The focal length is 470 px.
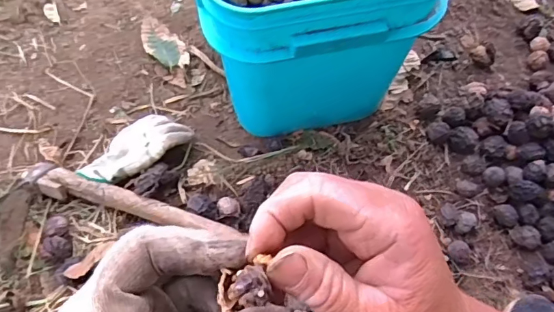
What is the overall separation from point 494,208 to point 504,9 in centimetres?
51.1

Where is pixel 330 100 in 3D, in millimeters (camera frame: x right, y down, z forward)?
(91, -96, 809)

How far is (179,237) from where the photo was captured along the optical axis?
20.7cm

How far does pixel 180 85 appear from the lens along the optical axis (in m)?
0.90

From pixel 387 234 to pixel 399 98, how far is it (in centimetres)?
71.7

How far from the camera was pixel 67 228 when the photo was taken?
75.0 centimetres

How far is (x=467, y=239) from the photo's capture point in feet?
2.48

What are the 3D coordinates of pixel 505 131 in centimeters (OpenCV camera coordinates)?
(38.9, -4.3, 80.5)

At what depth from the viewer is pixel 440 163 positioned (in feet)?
2.69

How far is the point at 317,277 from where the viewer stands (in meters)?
0.20

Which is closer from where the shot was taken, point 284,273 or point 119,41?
point 284,273

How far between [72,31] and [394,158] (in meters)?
0.70

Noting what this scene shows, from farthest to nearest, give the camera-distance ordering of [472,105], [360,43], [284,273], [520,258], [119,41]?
[119,41] > [472,105] > [520,258] > [360,43] > [284,273]

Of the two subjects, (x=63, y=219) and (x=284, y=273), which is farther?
(x=63, y=219)

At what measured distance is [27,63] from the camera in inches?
37.44

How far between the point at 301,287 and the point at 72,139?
2.450 ft

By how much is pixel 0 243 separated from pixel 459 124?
0.77 m

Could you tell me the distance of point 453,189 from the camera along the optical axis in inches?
31.00

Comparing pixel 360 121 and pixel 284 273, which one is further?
pixel 360 121

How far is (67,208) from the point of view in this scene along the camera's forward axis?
769 mm

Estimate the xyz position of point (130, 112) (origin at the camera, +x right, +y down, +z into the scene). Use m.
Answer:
(-0.270, -0.080, 0.870)

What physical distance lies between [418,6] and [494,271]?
42.2 cm

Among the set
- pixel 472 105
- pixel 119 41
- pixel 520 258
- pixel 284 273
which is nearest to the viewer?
pixel 284 273
